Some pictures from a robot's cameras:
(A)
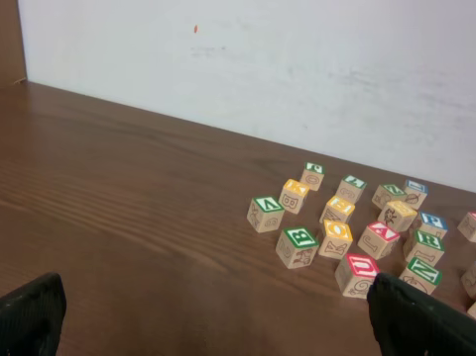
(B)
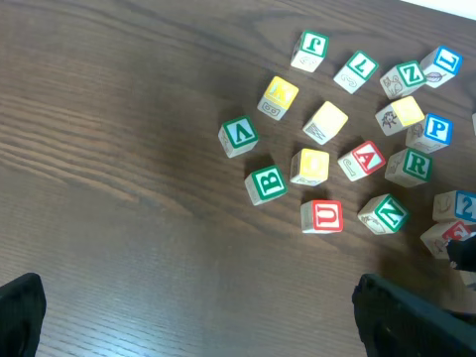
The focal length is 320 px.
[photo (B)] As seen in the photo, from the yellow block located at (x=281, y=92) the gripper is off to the left.
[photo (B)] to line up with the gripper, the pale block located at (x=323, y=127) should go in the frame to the left.
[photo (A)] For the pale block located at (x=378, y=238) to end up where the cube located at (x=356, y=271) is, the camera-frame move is 51 mm to the left, 21 mm down and 58 mm back.
